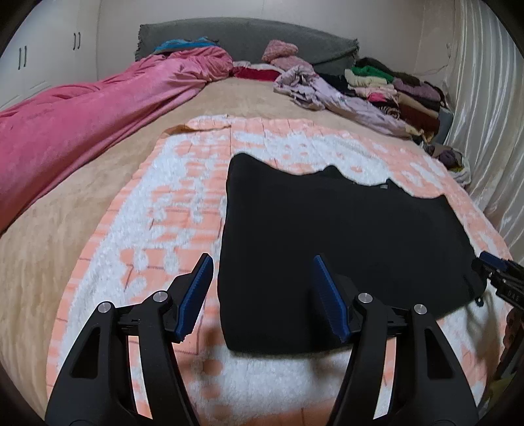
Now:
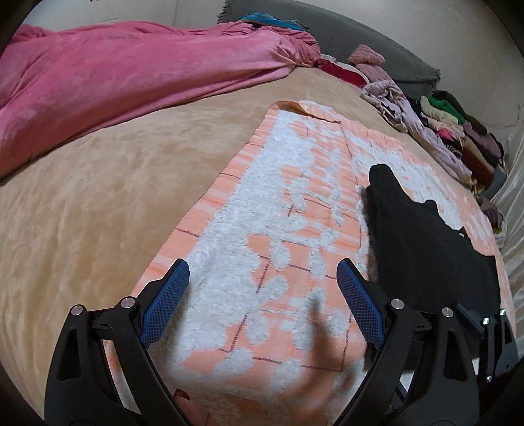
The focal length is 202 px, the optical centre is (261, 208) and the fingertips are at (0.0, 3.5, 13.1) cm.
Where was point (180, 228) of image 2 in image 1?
[81, 257]
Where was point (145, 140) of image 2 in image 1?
[64, 200]
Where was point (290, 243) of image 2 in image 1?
[149, 249]
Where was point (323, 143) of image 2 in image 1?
[203, 153]
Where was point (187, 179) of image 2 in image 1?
[86, 222]
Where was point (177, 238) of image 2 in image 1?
[80, 264]
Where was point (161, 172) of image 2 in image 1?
[73, 222]
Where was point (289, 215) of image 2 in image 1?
[151, 227]
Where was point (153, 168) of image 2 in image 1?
[68, 221]
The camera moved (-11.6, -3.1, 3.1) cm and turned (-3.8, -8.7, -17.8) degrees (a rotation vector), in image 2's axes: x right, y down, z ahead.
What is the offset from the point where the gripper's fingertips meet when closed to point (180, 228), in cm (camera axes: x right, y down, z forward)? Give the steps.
Match in image 1: (81, 257)
Lens distortion: too large to triangulate
Depth by eye ≈ 15.1 cm
Right of the camera ≈ -6.4 cm
Down from the camera ≈ 1.6 cm
From the fingertips = (right, down, depth) − fingertips = (-6.4, 1.6, 15.1) − (0.0, 3.5, 13.1) = (-6.4, -1.9, 2.0) cm
Between the fingers? no
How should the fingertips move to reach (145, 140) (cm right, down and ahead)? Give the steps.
Match in image 1: (64, 200)
Lens distortion: too large to triangulate
Depth by eye ≈ 21.8 cm
Right of the camera ≈ -15.0 cm
Down from the camera ≈ -8.8 cm
From the fingertips = (right, down, depth) − fingertips = (-15.0, -8.8, 21.8) − (0.0, 3.5, 13.1) = (-15.0, -12.3, 8.7) cm
Between the fingers? no
